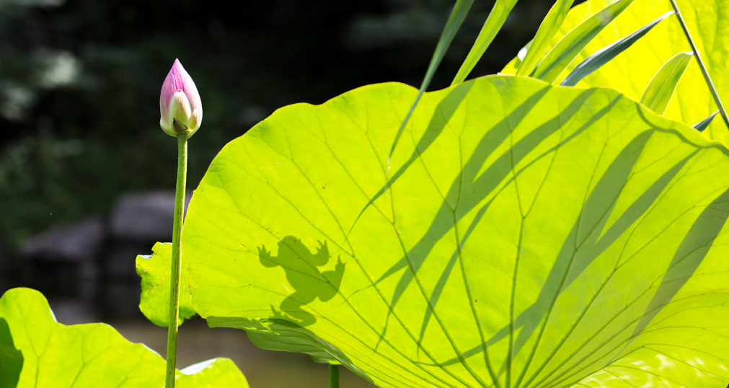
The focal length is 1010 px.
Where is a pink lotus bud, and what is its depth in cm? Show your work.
Position in the image: (179, 103)
Opposite edges: (177, 59), (182, 133)
Apparent size = √((182 - 177)² + (133 - 59)²) = 74 px
Physical size ≈ 7.2 cm
Distance from the camera = focal length · physical size / apparent size = 1010 · 7.2 / 74 = 98.3 cm
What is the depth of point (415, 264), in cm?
91.8
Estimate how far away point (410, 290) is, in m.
0.925
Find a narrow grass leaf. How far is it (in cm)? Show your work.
Position in the image: (608, 53)
Opposite edges: (561, 84), (672, 11)
Apparent size = √((672 - 561)² + (84 - 11)²) = 133 px
Physical size ≈ 12.3 cm
Distance from the camera = focal length · physical size / apparent size = 1010 · 12.3 / 133 = 93.4 cm
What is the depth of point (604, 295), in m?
0.909
